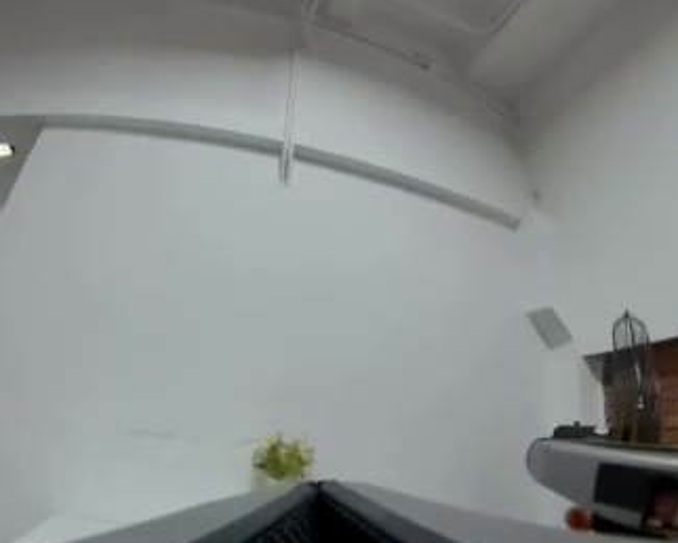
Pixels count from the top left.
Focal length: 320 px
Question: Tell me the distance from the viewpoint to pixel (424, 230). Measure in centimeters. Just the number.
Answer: 139.0

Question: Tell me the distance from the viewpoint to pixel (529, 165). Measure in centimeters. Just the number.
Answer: 183.6

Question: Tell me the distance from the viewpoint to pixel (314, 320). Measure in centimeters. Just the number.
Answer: 105.0

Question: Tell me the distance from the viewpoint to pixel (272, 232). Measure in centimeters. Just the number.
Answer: 112.0

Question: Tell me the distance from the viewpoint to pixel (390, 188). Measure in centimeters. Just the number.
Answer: 141.2

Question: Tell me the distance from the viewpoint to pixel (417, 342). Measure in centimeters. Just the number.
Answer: 116.5

